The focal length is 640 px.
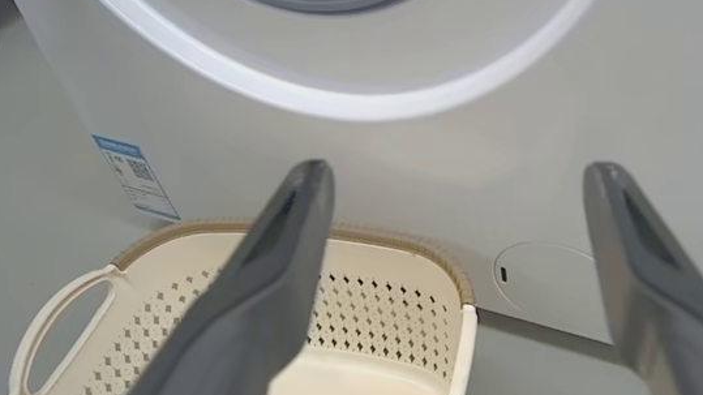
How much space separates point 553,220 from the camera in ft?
1.405

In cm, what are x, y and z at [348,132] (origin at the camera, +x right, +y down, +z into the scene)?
(-0.2, -4.8, 45.9)

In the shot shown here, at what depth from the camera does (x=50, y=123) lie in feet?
3.094

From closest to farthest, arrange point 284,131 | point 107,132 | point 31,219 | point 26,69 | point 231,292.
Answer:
point 231,292
point 284,131
point 107,132
point 31,219
point 26,69

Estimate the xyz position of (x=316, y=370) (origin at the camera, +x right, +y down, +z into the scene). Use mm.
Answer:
(-29, 146, 557)

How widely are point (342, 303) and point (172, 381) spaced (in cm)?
45.8

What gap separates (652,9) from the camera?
29.9 centimetres

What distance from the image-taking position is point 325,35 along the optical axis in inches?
17.16

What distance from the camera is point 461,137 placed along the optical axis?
0.414 m

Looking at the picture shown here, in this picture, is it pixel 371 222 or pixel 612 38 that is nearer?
pixel 612 38

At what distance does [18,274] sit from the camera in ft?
2.356

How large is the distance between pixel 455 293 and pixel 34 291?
470mm

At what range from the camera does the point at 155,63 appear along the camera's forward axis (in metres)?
0.511

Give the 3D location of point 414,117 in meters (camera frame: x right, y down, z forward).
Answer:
(0.041, -0.054, 0.421)

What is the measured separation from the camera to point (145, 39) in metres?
0.498

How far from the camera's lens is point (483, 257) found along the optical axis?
49.0cm

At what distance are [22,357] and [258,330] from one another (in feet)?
1.344

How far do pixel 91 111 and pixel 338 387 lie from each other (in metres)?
0.332

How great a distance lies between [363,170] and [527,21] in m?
0.177

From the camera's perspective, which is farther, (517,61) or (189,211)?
(189,211)

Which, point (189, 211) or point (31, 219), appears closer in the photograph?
point (189, 211)

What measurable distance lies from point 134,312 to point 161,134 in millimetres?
155

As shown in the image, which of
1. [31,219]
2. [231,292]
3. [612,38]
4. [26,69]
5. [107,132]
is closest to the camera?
[231,292]
